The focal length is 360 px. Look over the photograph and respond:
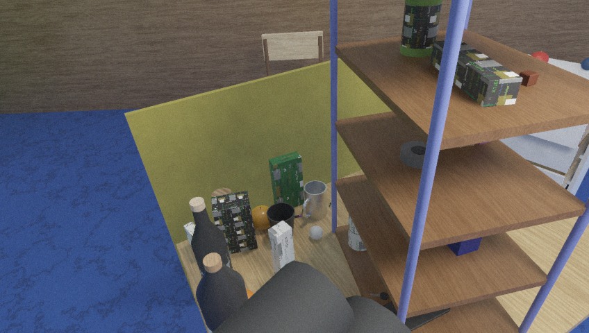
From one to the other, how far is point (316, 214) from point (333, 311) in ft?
2.391

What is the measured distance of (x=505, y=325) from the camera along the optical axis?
779mm

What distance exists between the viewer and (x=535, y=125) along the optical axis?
44.0 cm

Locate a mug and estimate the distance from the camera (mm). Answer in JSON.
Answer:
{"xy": [314, 201], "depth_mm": 1061}

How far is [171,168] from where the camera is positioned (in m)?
1.301

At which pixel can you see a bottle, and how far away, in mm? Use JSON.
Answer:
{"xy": [219, 291], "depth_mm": 609}

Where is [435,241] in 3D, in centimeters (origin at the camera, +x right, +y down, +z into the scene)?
(20.8, 11.0, 52.8)

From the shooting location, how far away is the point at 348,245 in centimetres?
99.5

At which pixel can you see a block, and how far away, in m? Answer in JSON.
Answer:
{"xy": [528, 78], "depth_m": 0.514}

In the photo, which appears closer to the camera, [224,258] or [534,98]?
[534,98]

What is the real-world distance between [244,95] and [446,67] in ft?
3.296

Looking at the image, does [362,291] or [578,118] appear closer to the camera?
[578,118]

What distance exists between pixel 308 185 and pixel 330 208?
11.3 centimetres

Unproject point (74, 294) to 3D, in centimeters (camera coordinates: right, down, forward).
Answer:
(-112.0, 65.3, 181.8)

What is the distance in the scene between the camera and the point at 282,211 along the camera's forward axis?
1047 mm

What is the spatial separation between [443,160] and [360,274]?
384mm

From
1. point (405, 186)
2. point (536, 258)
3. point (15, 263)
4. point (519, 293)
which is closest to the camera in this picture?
point (405, 186)

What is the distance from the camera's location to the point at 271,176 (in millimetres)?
1085

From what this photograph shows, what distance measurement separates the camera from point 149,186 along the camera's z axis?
99.42 inches

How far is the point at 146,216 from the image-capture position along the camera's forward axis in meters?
2.274
